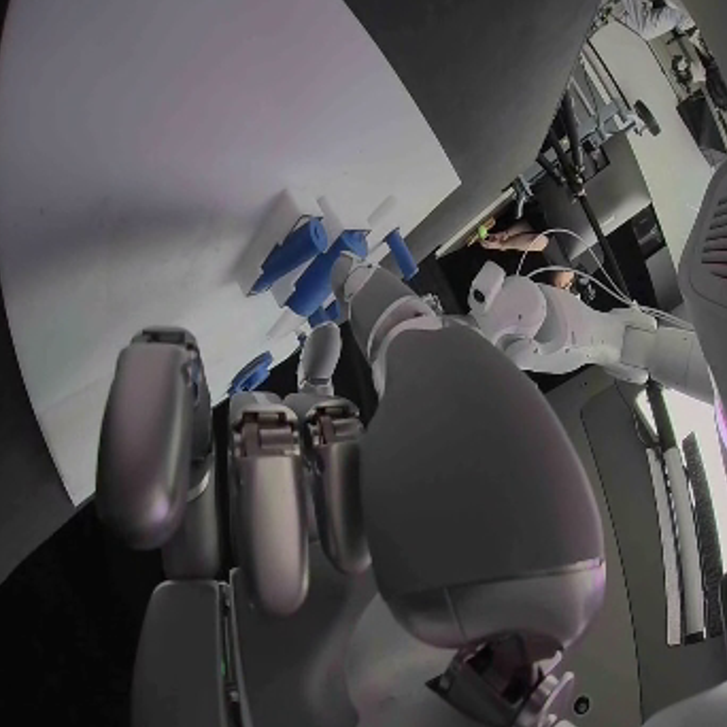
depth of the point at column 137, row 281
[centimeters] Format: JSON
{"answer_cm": 9.2}
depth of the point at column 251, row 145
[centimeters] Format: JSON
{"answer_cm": 8.6}
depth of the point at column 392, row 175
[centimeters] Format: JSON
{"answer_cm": 18.4}
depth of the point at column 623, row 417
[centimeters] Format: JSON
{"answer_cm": 159.2}
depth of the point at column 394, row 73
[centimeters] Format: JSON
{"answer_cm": 9.7}
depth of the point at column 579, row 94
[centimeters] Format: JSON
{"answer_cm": 116.1}
